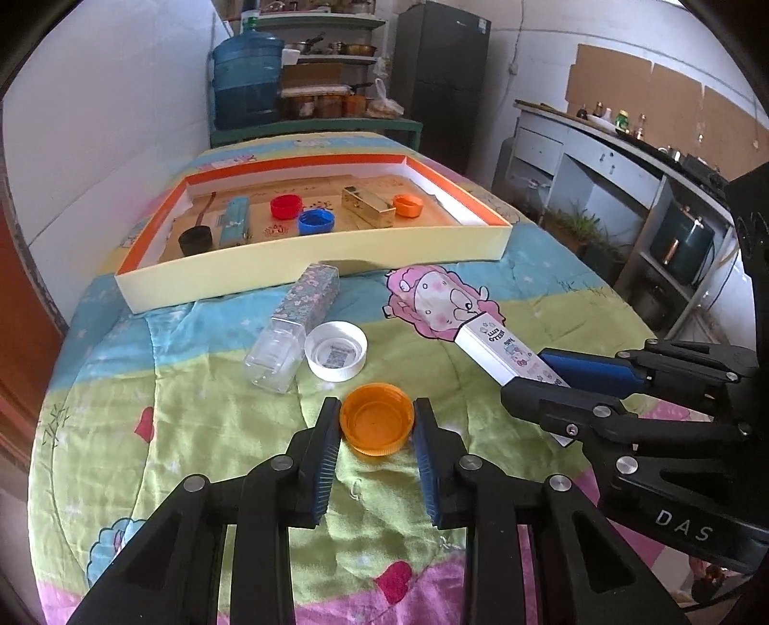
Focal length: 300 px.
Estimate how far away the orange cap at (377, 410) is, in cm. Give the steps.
True size ≈ 3.1 cm
Endpoints: (377, 382), (377, 457)
Size in pixels = 457 − 382 = 75 px
Distance = focal length × true size / size in pixels = 300 × 3.1 / 75 = 12.4 cm
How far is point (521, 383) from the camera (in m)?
0.114
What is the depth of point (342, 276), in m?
0.199
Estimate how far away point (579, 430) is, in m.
0.084
